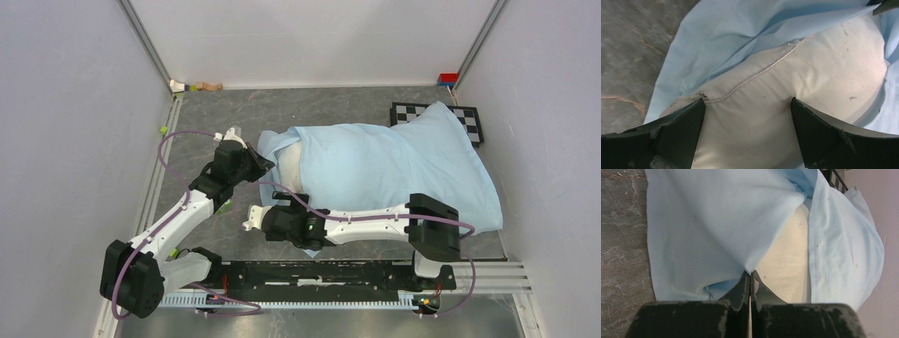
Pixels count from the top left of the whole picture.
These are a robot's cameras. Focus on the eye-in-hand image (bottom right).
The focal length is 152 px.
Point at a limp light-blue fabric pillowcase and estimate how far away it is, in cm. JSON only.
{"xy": [706, 222], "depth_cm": 16.6}
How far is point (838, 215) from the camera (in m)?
0.213
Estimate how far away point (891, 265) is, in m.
0.613
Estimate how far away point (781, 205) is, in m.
0.187
